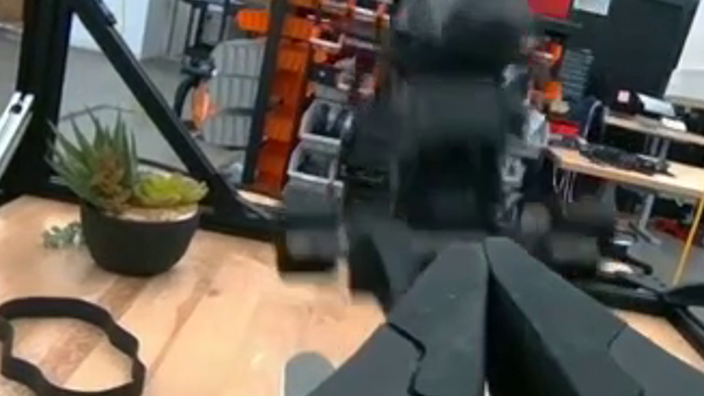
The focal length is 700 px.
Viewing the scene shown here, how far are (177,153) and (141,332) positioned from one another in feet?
0.895

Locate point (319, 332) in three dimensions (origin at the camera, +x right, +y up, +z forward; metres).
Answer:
(-0.025, -0.109, 0.586)

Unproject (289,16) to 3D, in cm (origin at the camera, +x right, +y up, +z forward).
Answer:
(-22.5, 67.3, 255.3)

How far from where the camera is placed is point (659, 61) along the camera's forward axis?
12.391ft

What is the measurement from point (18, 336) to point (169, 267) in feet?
0.512

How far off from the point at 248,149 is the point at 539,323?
264.7cm

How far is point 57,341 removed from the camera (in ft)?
1.640

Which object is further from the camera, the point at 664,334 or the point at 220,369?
the point at 664,334

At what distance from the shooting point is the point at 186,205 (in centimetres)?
62.9

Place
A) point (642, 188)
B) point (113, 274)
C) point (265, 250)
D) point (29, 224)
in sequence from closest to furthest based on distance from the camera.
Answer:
point (113, 274)
point (29, 224)
point (265, 250)
point (642, 188)

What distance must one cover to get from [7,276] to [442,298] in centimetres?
56.9

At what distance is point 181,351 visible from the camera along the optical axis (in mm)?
517

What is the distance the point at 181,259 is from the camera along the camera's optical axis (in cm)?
67.2

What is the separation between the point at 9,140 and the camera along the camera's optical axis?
0.710 meters

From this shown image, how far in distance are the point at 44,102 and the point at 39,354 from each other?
0.344 meters

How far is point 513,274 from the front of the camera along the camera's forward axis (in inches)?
3.45

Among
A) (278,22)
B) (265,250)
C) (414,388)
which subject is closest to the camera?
(414,388)

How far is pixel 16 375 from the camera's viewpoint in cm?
44.8

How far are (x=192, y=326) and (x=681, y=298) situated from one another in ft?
1.767

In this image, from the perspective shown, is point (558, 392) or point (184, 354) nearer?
point (558, 392)

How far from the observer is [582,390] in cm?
6.0

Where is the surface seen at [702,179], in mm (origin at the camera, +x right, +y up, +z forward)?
(1278, 65, 2428)

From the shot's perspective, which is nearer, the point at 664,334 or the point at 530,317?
the point at 530,317
